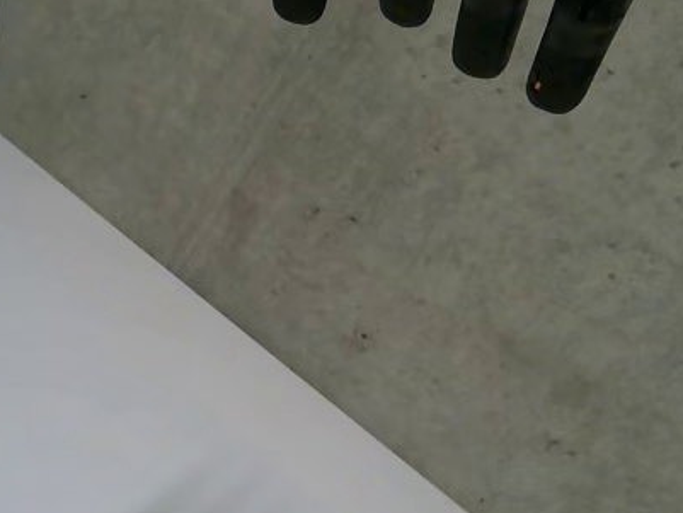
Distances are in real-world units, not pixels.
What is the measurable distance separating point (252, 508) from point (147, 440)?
87mm

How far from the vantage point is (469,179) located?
25.38 inches

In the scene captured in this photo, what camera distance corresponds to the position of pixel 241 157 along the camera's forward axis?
0.705 meters

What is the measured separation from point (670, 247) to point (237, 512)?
1.394 ft

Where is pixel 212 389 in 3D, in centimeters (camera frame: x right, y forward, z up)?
(-11.1, 56.5, -11.4)

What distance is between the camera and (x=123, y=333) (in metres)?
0.552

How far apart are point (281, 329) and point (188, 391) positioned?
0.184 metres

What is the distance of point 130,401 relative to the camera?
1.564ft

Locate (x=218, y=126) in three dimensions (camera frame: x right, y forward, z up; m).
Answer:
(-0.132, 0.709, 0.138)

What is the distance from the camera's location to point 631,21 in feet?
1.960

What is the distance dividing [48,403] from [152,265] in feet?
1.024

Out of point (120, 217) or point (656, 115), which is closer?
point (656, 115)

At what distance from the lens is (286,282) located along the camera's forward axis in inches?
27.67

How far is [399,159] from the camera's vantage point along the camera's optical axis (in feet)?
2.167

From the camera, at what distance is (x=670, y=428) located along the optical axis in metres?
0.617

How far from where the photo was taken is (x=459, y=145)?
644 mm

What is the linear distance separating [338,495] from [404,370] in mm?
168

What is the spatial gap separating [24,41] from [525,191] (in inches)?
23.40

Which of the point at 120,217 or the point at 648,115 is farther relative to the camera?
the point at 120,217

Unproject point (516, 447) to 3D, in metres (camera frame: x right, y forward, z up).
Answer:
(0.165, 0.653, -0.181)
